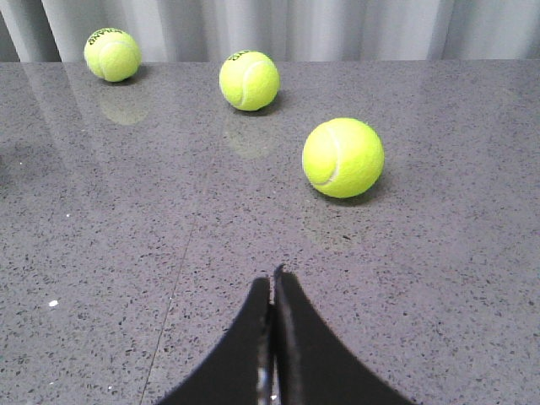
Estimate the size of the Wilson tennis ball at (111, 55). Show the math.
Actual span ≈ 6.4 cm
Edges: (101, 77), (123, 32)
Apparent span = sqrt((123 - 101)^2 + (77 - 32)^2) = 50 px
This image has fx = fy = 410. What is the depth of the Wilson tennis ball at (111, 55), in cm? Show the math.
Distance = focal length * actual span / apparent span = 410 * 6.4 / 50 = 52.5 cm
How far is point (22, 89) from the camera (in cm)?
55.1
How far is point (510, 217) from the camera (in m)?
0.338
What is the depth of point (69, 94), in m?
0.536
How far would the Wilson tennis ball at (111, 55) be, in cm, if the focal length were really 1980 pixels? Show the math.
Distance = focal length * actual span / apparent span = 1980 * 6.4 / 50 = 253.4 cm
